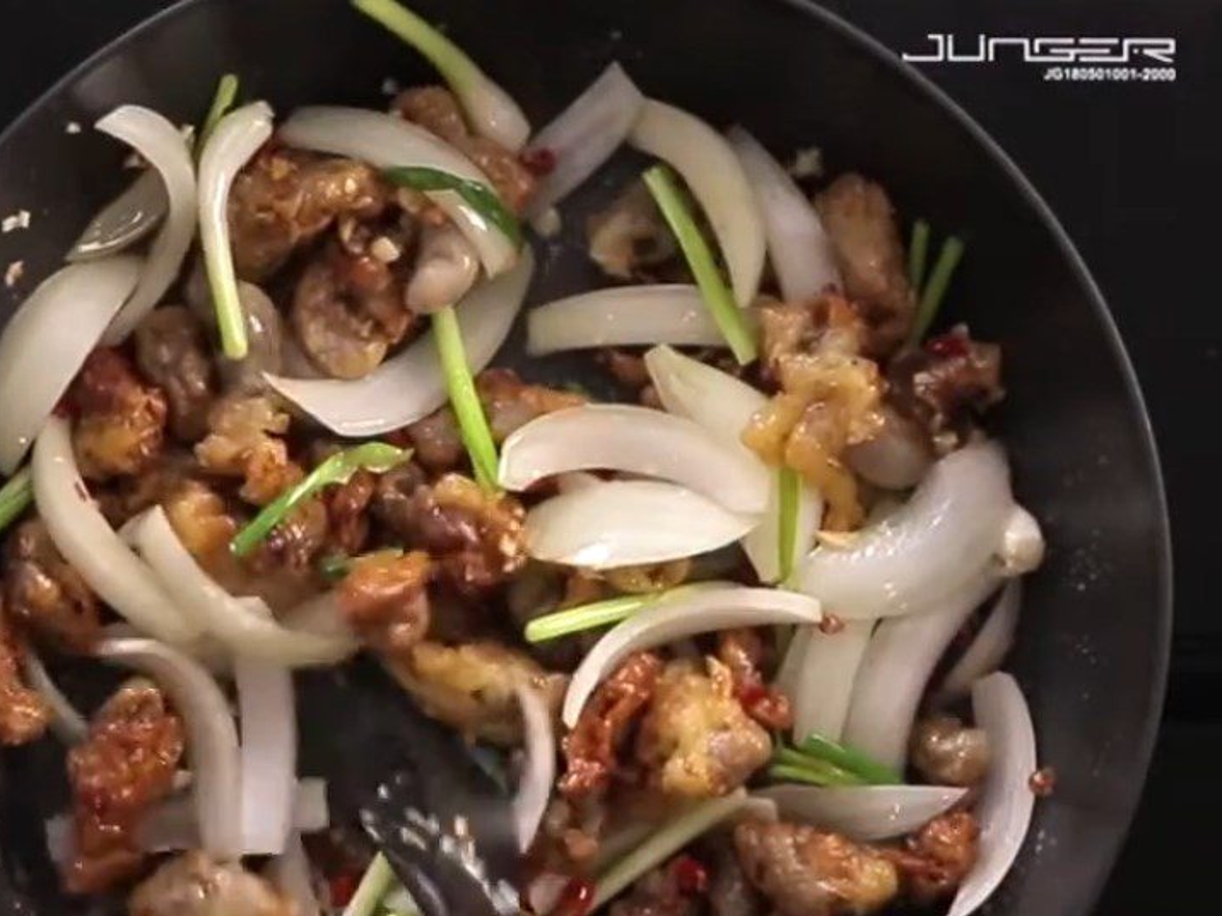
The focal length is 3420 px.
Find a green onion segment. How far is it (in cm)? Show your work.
Position in the image: (701, 264)
Edges: (655, 166), (749, 359)
Size in pixels = √((749 - 655)² + (359 - 166)²) = 215 px
Real size ≈ 5.0 cm
Depth = focal length · real size / size in pixels = 3420 · 5.0 / 215 = 79.5 cm
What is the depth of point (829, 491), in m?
0.786
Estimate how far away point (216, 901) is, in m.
0.768
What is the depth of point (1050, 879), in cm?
77.4
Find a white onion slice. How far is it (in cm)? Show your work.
Position in the image: (638, 452)
Edges: (511, 434), (768, 472)
Size in pixels = √((768 - 511)² + (472 - 434)²) = 260 px
Real size ≈ 5.9 cm
Depth = focal length · real size / size in pixels = 3420 · 5.9 / 260 = 77.6 cm
